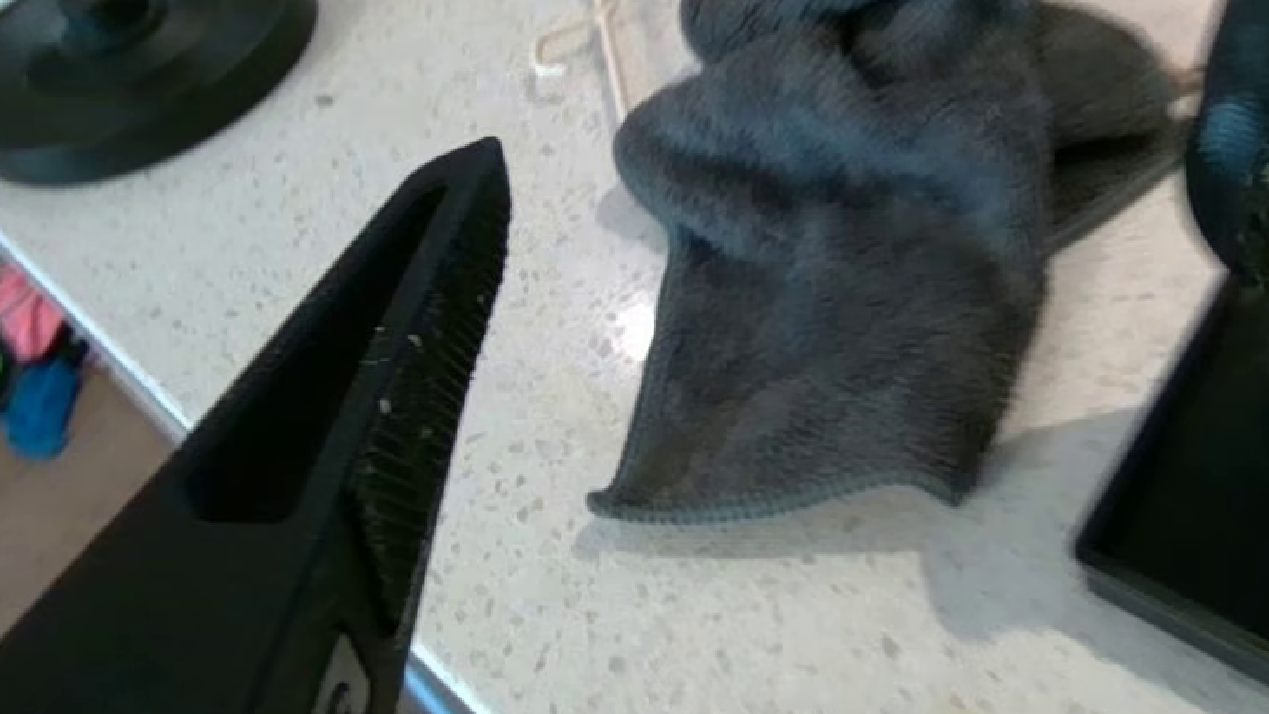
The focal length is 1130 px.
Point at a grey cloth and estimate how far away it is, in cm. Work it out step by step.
Position in the image: (872, 223)
Edge pixels: (622, 125), (1028, 351)
Apparent size = sqrt((1028 - 622)^2 + (351 - 125)^2) = 465 px
Physical size ≈ 13.0 cm
Depth = focal length * physical size / apparent size = 1130 * 13.0 / 465 = 31.6 cm
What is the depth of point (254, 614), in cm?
7.3
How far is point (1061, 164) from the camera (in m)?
0.32
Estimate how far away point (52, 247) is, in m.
0.37
